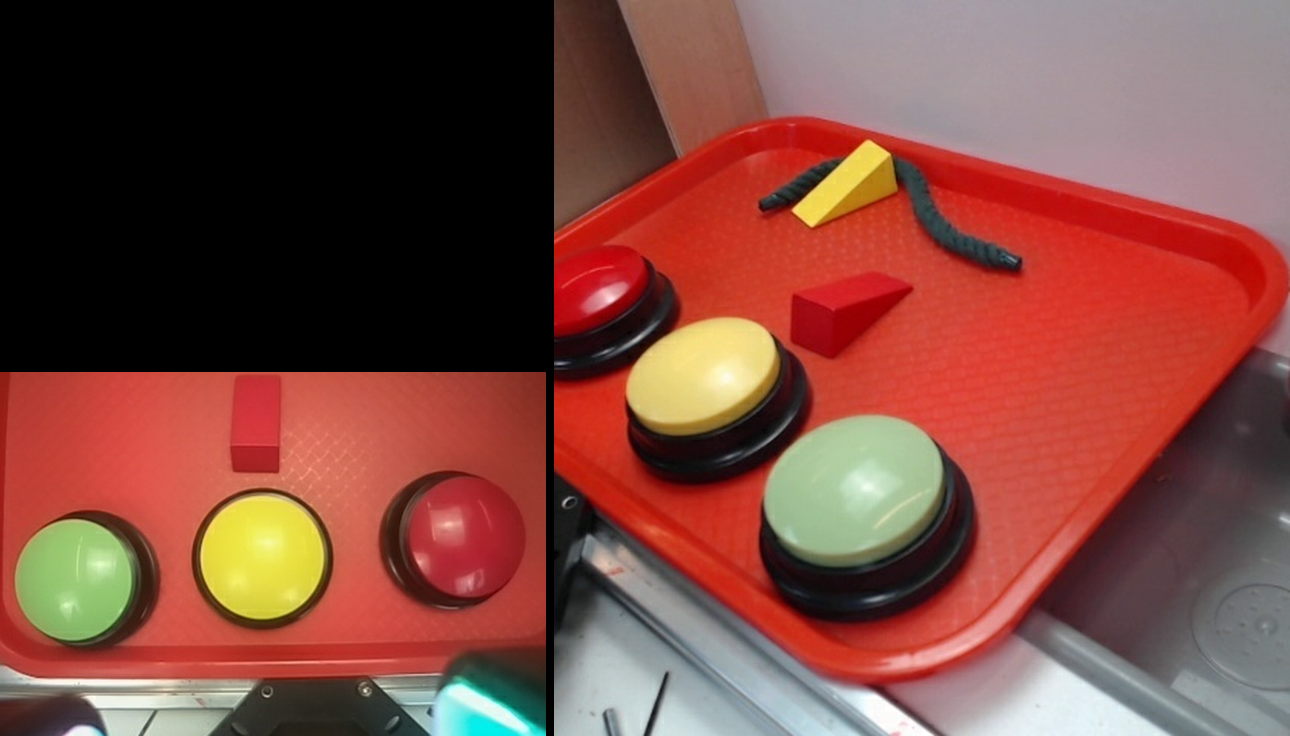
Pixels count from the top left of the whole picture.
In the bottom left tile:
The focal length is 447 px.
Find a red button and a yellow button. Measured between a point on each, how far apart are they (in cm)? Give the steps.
Red button: at (456, 537), depth ≈ 25.5 cm
Yellow button: at (263, 560), depth ≈ 25.2 cm
Difference across the image ≈ 11.2 cm
Depth difference = 25.5 - 25.2 = 0.3 cm
Straight-line distance = √(difference across the image² + depth difference²) = √(11.2² + 0.3²) = 11.2 cm
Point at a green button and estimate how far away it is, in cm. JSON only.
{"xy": [77, 581], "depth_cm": 25.1}
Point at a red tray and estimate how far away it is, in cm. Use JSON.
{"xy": [86, 394], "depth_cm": 29.0}
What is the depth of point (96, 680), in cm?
28.0
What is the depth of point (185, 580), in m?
0.284
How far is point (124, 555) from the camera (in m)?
0.256
